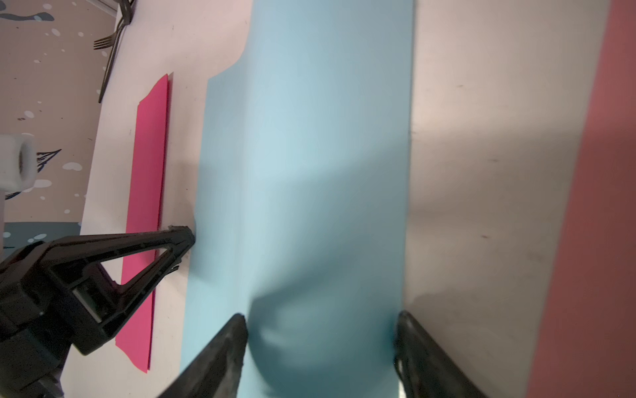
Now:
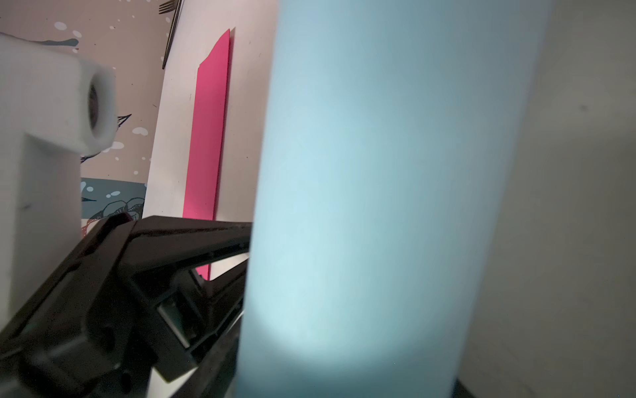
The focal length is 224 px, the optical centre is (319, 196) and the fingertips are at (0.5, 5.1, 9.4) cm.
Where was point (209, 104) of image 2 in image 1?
[148, 141]
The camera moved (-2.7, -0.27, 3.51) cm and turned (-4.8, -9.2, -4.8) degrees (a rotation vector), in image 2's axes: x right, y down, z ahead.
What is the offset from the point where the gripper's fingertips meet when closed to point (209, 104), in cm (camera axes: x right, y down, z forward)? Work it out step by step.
Match in image 1: (148, 141)
Lens distortion: small, but non-square pixels can throw off triangulation
Depth ≈ 26.5 cm
Right of the camera ≈ -13.1 cm
Down from the camera ≈ -10.2 cm
From the fingertips = (right, down, depth) - fingertips = (-13.1, -10.2, 26.5) - (0.5, 5.1, 9.4) = (-13.6, -15.3, 17.1) cm
Between the fingers? no
